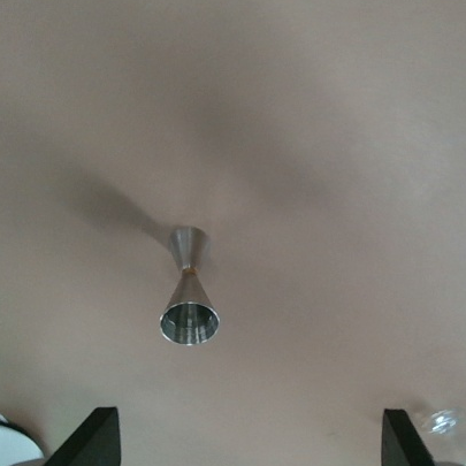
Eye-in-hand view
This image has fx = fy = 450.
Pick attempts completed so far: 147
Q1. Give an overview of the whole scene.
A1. A shiny metal double-ended jigger sits on a plain beige-grey surface, with soft shadows around it. Two dark gripper fingers show at the bottom edge. A white item is partly visible in the lower left corner, and a small clear, shiny item is near the lower right.

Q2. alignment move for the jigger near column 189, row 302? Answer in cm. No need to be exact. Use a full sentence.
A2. To center the jigger near column 189, row 302 on the tool axis, the gripper moves 6 centimetres to the left and 2 centimetres up.

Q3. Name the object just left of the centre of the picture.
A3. It is a metal double-ended jigger.

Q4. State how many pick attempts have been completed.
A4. 147 pick attempts have been completed.

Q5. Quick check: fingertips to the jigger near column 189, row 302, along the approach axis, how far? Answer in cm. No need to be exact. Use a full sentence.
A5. Looking down the gripper's axis, the fingertips are behind the jigger near column 189, row 302 by 19 centimetres.

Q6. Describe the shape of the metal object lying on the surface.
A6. It is an hourglass shape, with two cones joined at a narrow waist.

